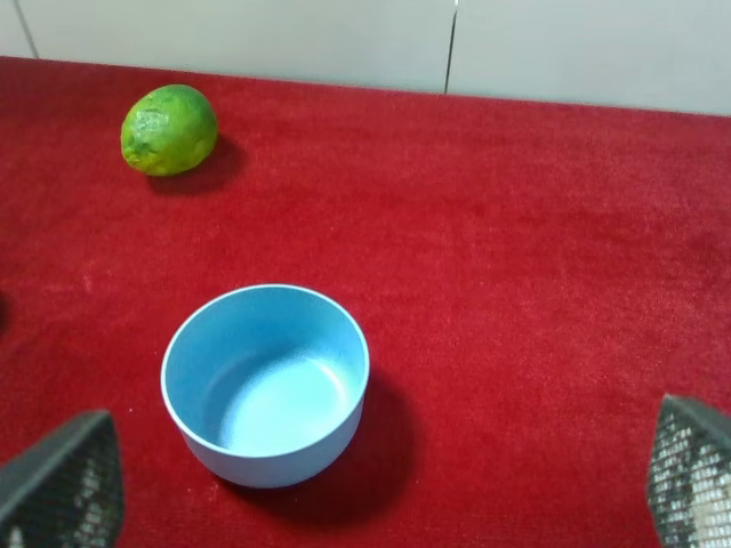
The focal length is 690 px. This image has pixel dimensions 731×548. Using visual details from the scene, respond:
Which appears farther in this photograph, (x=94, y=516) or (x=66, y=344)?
(x=66, y=344)

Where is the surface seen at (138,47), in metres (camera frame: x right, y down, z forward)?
(-0.228, -0.226, 0.698)

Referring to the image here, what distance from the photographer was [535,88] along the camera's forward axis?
0.680 metres

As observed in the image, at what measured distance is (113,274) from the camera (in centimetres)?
50.2

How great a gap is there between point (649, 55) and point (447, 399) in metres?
0.403

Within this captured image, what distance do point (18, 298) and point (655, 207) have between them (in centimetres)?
48.5

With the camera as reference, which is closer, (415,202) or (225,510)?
(225,510)

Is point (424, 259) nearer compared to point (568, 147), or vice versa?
point (424, 259)

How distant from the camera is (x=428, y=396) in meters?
0.441

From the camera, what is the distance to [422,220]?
54.9 centimetres

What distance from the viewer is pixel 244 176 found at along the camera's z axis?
0.578m

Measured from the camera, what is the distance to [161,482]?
40.1cm

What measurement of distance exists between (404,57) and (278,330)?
34.7cm

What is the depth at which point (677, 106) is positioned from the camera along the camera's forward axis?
2.221 feet

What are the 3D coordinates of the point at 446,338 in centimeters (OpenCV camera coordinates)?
(5.3, 4.4, 47.2)

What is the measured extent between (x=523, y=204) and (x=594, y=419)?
19.6 cm

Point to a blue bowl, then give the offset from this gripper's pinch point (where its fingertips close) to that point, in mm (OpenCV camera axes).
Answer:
[184, 354], offset (-109, 16, 284)

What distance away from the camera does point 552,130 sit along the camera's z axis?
2.076 ft
